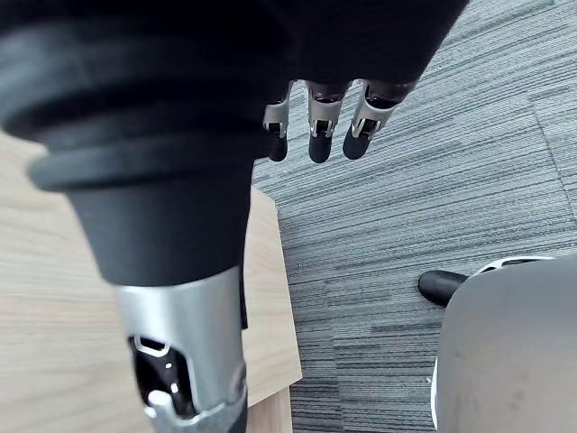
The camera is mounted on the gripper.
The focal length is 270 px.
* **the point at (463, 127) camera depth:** 591 millimetres.
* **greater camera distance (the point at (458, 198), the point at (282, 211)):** The point at (282, 211).
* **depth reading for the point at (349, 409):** 558 millimetres.
